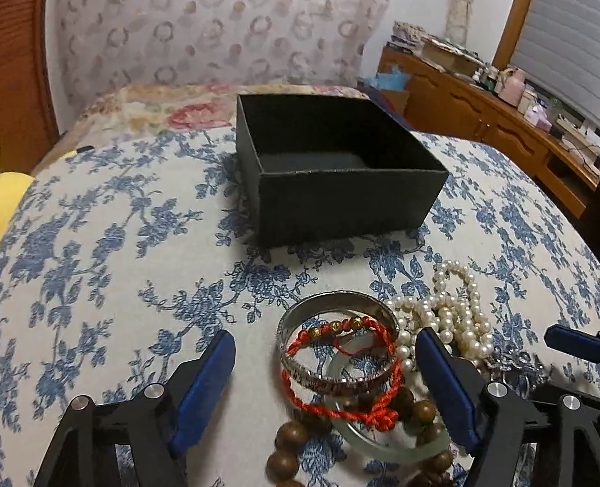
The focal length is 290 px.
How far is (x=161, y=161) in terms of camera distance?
0.236m

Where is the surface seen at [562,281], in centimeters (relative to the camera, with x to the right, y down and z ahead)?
(26.9, 3.5, 20.0)

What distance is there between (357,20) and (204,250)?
2.198m

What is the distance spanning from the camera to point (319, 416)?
0.110 metres

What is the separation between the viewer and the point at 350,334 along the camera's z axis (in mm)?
138

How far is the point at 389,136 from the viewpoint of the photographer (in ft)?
0.755

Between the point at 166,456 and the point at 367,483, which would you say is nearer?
the point at 166,456

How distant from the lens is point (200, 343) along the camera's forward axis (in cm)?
13.5

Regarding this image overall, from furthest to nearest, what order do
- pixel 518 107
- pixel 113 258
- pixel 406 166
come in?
pixel 518 107 → pixel 406 166 → pixel 113 258

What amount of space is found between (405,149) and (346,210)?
3.54 inches

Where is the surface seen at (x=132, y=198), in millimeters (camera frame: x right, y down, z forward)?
(-136, -37, 201)

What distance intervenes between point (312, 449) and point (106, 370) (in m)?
0.112

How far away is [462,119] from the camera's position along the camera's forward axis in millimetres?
1320

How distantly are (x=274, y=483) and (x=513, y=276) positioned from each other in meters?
0.234

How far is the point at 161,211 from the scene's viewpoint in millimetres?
194

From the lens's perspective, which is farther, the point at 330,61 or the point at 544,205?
the point at 330,61

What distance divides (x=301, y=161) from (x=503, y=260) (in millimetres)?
205

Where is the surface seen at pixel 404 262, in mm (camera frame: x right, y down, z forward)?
(72, 13, 189)

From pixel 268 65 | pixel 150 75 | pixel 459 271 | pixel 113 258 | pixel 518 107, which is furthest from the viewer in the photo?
pixel 268 65

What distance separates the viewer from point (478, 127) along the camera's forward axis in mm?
1230

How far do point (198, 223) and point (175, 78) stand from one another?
1973mm

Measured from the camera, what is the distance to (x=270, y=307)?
0.506ft

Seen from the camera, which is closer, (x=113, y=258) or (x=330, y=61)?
(x=113, y=258)
